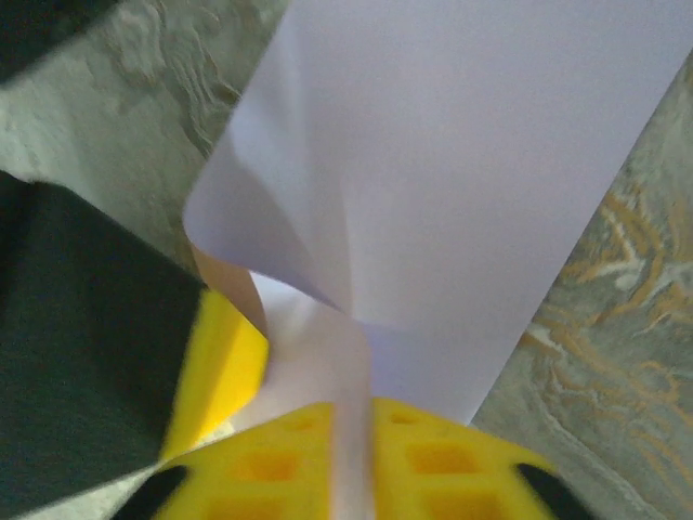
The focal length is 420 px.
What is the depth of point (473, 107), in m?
0.106
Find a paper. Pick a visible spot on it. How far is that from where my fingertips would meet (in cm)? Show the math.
Where the fingertips would meet: at (352, 420), depth: about 9.3 cm
Paper: at (417, 157), depth: about 11.0 cm
Forward = object depth - fingertip depth = 11.0 - 9.3 = 1.7 cm
Right of the fingertips: about 1.7 cm
Down from the fingertips: about -6.2 cm
Distance = sqrt(forward^2 + right^2 + down^2) = sqrt(1.7^2 + 1.7^2 + (-6.2)^2) = 6.6 cm
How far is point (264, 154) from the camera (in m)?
0.124
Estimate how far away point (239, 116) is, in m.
0.128
